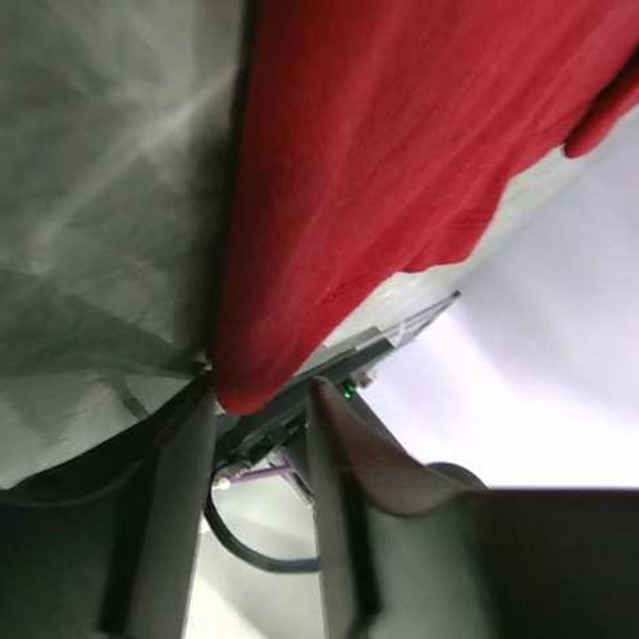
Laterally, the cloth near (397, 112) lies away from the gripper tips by 25 millimetres right.
